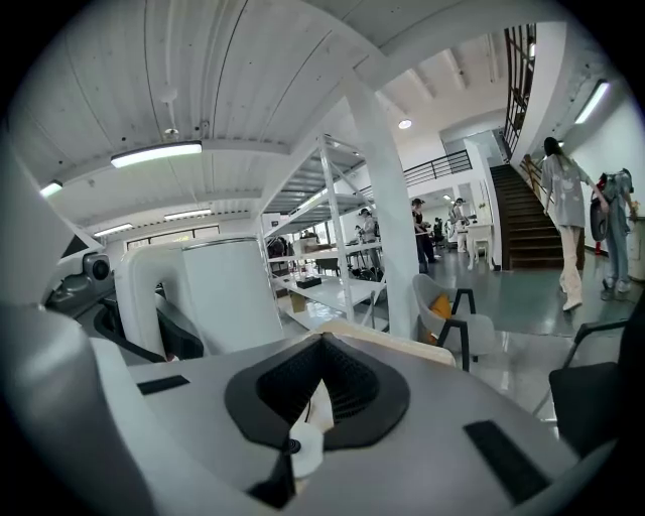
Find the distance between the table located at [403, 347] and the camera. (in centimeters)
50
